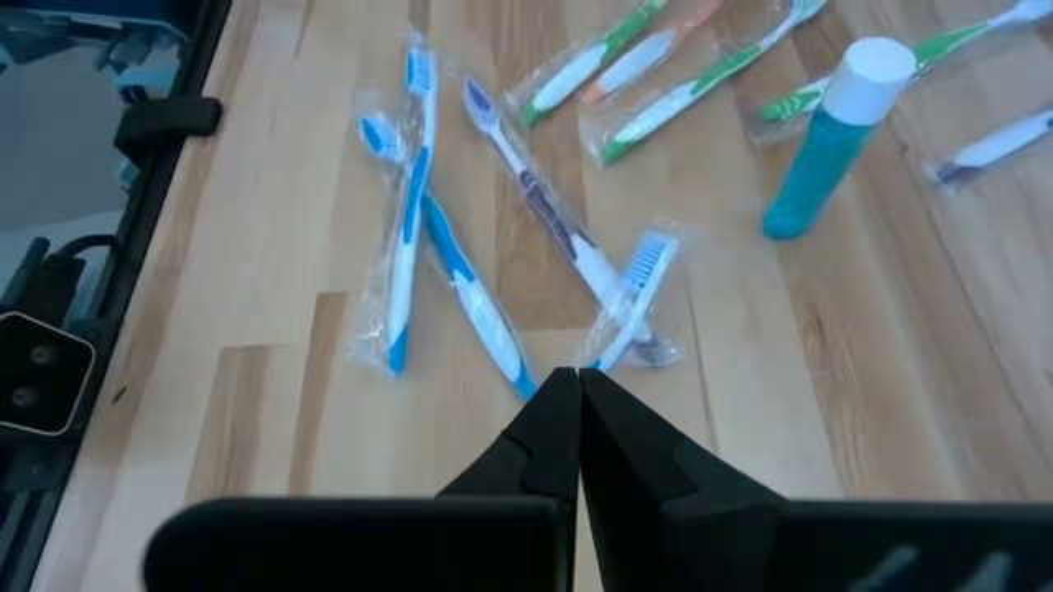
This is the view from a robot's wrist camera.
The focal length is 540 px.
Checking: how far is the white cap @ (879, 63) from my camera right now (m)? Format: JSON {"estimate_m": 0.180}
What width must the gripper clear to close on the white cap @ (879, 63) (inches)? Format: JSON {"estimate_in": 0.9}
